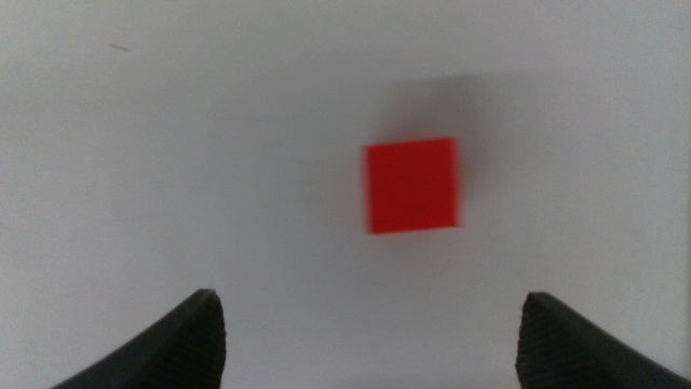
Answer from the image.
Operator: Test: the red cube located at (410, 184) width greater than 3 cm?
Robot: yes
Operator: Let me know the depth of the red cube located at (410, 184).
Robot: 25.1 cm
